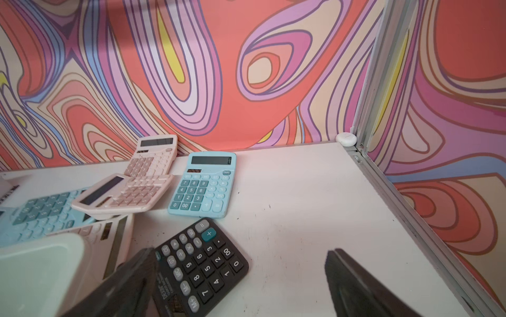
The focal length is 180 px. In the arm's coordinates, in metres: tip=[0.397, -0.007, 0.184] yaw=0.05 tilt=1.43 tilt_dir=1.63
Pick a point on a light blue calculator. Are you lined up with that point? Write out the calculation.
Light blue calculator: pixel (201, 197)
Spot straight below the gripper: below the image
Offset right in the image ~ -0.100 m
Offset up in the image ~ 0.197 m
Image right, in the arm's axes = (cos(yaw), sin(yaw)) = (cos(0.05), sin(0.05)) = (0.999, 0.050)
Image up, in the arm's axes = (-sin(yaw), cos(yaw)) = (-0.050, 0.999)
Move = offset right * image right + offset up * image up = -0.100 * (0.999, 0.050) + 0.197 * (-0.050, 0.999) = (-0.110, 0.192) m
Target = tip + move = (0.397, -0.007) + (-0.110, 0.192) = (0.287, 0.185) m
Length of the move = sqrt((-0.110)**2 + 0.192**2) = 0.221 m
Lined up (within 0.02 m)? 0.221 >= 0.02, so no
